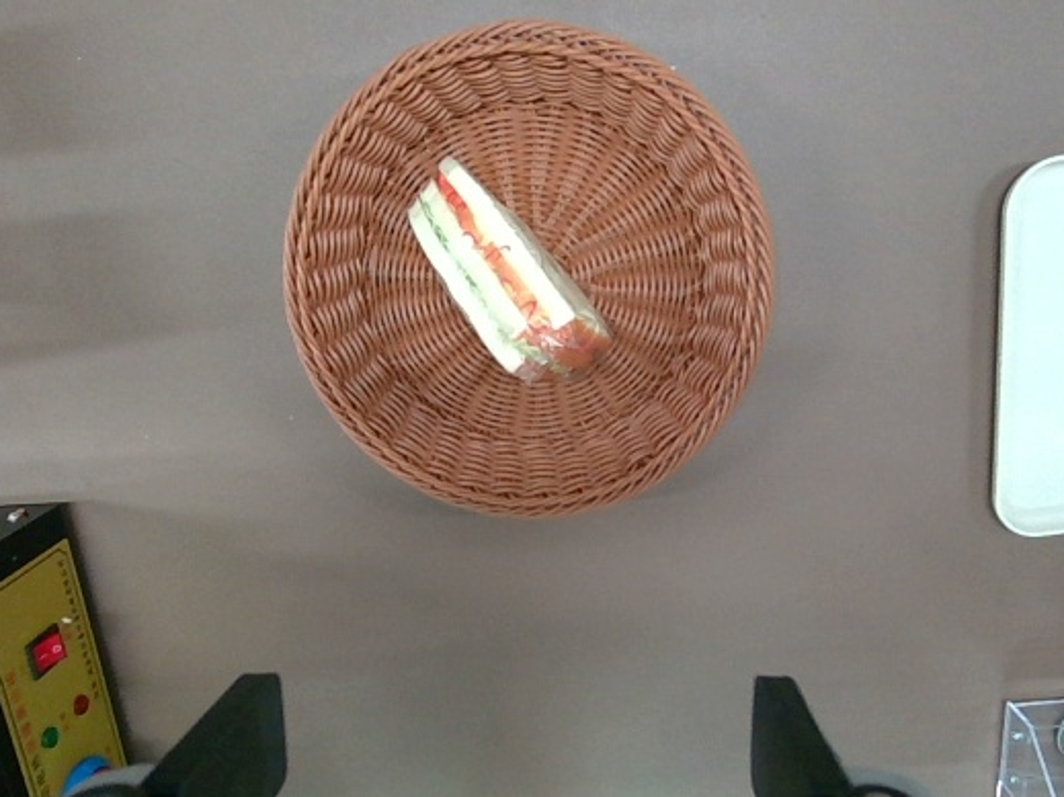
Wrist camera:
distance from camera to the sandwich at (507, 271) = 429 mm
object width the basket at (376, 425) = 289 mm
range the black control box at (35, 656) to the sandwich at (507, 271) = 405 mm
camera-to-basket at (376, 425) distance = 509 mm
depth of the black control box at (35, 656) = 518 mm
